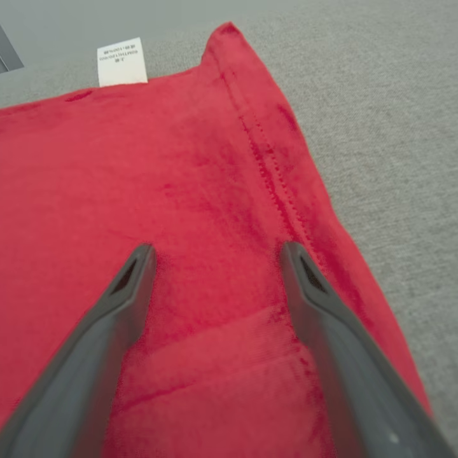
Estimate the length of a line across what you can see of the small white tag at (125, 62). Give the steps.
Actual size ≈ 2.6 cm
Endpoints: (98, 67), (143, 59)
Apparent size = √((143 − 98)² + (67 − 59)²) = 46 px
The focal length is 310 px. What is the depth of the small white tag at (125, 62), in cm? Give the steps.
Depth = focal length × actual size ÷ apparent size = 310 × 2.6 ÷ 46 = 17.5 cm
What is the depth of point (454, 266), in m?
0.092
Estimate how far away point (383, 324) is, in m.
0.083
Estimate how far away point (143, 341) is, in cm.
9.1
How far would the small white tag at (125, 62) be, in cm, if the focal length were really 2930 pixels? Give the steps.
Depth = focal length × actual size ÷ apparent size = 2930 × 2.6 ÷ 46 = 165.6 cm
